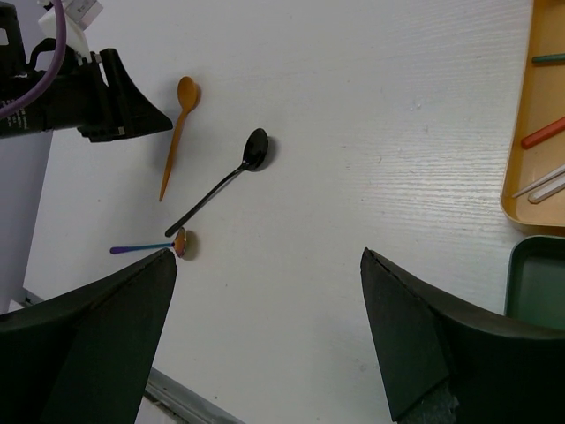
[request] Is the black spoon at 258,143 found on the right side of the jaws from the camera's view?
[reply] No
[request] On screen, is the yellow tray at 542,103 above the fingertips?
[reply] Yes
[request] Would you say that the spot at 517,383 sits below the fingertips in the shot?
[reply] Yes
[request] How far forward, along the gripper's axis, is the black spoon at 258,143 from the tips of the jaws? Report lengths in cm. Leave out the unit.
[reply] 22.3
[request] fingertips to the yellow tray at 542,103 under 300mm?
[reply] Yes
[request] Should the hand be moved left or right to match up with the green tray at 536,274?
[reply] right
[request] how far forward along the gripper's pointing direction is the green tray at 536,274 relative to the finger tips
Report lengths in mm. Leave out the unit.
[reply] 40
